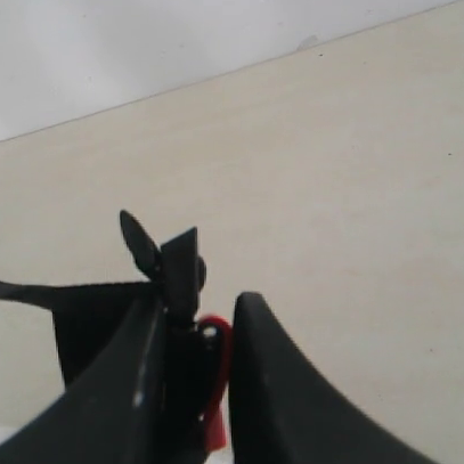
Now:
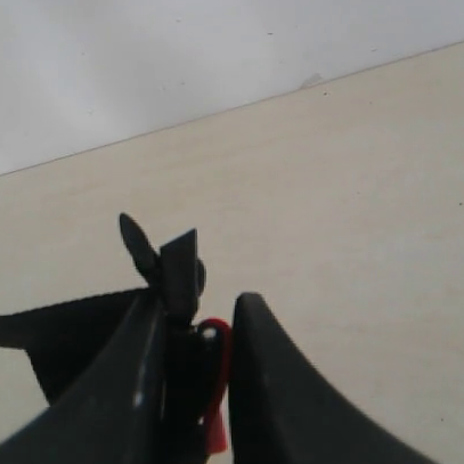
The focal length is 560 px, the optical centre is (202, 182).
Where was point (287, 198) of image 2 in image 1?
[286, 155]
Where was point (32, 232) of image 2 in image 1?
[37, 194]
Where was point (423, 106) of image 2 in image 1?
[416, 64]
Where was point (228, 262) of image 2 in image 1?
[230, 217]
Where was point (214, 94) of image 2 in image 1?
[214, 57]
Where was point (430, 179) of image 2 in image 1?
[422, 133]
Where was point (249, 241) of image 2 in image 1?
[249, 196]
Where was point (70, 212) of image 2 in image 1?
[74, 175]
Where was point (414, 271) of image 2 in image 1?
[406, 218]
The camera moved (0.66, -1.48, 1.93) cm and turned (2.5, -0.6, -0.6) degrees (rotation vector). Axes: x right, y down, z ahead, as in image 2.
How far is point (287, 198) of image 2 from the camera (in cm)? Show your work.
Match in image 1: (286, 155)
Lens distortion: small
With the camera's turn undone = (286, 155) rotated by (-2.5, 0.6, 0.6) degrees = (292, 180)
Parallax in y = 180 - 198 = -18 px
Pixels from centre = 180 - 182 = -2 px
Depth = (focal length · move down - pixels from centre · move ahead) / parallax = (560 · (-1.48) - (-2) · 1.93) / (-18) = (-828.8 - (-3.86)) / (-18) = -824.94 / (-18) = 45.8 cm
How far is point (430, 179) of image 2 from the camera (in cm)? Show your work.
Match in image 1: (422, 133)
Lens distortion: small
With the camera's turn undone = (422, 133) rotated by (-2.5, 0.6, 0.6) degrees = (429, 160)
Parallax in y = 160 - 179 = -19 px
Pixels from centre = 160 - 182 = -22 px
Depth = (focal length · move down - pixels from centre · move ahead) / parallax = (560 · (-1.48) - (-22) · 1.93) / (-19) = (-828.8 - (-42.46)) / (-19) = -786.34 / (-19) = 41.4 cm
